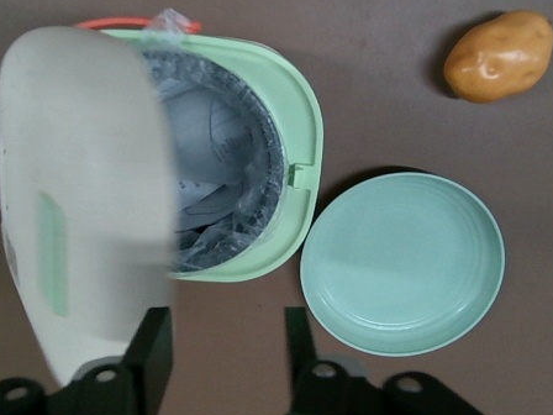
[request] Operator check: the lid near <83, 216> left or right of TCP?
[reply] left
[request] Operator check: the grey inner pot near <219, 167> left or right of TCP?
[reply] left
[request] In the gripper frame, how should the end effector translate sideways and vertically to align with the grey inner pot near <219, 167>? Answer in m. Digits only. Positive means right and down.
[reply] -0.02, -0.03
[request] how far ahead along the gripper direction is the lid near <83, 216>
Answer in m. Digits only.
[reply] 0.03
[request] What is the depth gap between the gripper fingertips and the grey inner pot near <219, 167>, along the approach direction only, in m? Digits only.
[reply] 0.14
